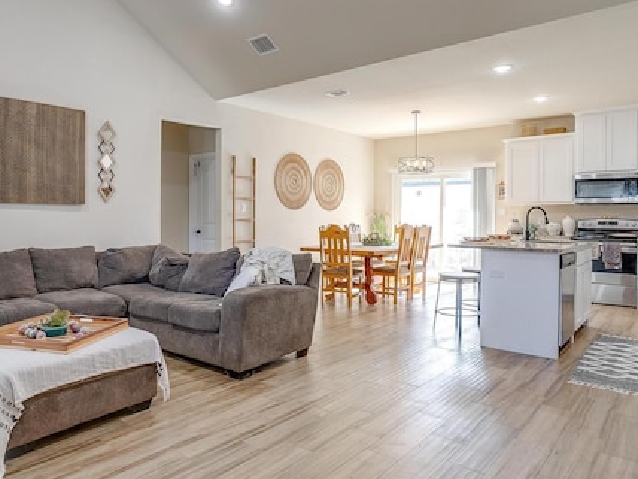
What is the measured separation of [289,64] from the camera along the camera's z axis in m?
5.19

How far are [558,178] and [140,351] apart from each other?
257 inches

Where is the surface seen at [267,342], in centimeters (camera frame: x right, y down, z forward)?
(-41, 80, 366)

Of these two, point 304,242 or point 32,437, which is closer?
point 32,437

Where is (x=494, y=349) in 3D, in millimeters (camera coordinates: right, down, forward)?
(1576, 998, 4496)

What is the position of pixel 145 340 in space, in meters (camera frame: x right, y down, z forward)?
(-1.09, 0.63, 2.86)

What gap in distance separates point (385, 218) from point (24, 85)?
683 cm

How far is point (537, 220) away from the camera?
25.8 feet

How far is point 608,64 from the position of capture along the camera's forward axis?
4.95m

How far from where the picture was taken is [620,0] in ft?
11.5

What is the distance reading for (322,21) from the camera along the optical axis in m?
4.49

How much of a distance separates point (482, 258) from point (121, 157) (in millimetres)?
4042

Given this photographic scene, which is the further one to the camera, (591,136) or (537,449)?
(591,136)

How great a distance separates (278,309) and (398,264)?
3.09 metres

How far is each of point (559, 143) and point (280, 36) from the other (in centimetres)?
462

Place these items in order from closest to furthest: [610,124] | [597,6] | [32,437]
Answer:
[32,437]
[597,6]
[610,124]

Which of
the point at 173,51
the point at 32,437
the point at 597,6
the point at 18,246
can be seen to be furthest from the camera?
the point at 173,51

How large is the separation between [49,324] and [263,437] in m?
1.42

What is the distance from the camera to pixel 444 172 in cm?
878

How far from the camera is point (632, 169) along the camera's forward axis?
21.6 feet

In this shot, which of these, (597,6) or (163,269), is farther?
(163,269)

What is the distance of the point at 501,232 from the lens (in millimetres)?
8239

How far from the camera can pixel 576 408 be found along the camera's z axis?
3222 millimetres
